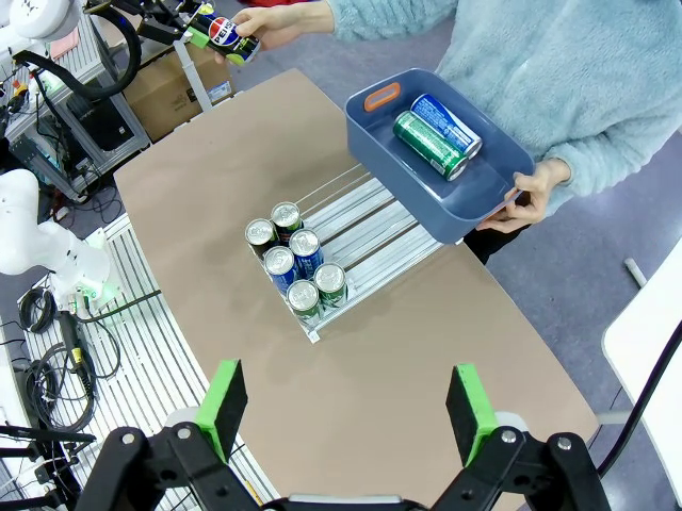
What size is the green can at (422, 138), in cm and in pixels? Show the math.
Physical size ≈ 13.8 cm
Edge pixels: (398, 117), (461, 172)
Apparent size = √((461 − 398)² + (172 − 117)²) = 84 px
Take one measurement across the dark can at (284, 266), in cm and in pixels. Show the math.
Physical size ≈ 4.6 cm
Edge pixels: (270, 275), (294, 261)
Apparent size = √((294 − 270)² + (275 − 261)²) = 28 px
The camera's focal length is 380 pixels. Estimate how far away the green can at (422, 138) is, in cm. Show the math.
Distance from the camera = focal length × physical size ÷ apparent size = 380 × 13.8 ÷ 84 = 62.4 cm
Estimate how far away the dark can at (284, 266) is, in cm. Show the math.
Distance from the camera = focal length × physical size ÷ apparent size = 380 × 4.6 ÷ 28 = 62.4 cm
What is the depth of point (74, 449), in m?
0.73
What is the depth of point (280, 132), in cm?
91.0
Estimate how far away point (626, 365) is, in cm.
67.1
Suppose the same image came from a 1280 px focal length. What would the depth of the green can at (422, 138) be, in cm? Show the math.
Distance from the camera = focal length × physical size ÷ apparent size = 1280 × 13.8 ÷ 84 = 210.3 cm
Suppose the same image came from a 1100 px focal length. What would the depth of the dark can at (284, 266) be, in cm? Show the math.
Distance from the camera = focal length × physical size ÷ apparent size = 1100 × 4.6 ÷ 28 = 180.7 cm
